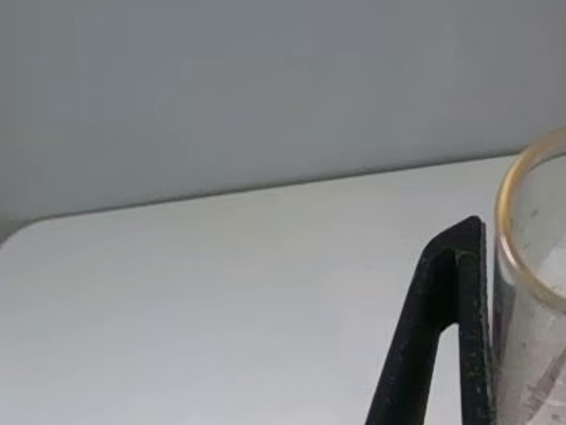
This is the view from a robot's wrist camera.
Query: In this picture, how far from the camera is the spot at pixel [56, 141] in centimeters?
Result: 48.1
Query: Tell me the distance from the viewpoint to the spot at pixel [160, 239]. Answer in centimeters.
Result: 50.5
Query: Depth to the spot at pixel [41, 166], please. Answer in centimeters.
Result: 50.0
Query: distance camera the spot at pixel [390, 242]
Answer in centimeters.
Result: 44.5
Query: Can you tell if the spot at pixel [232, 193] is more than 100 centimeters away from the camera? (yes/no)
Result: no
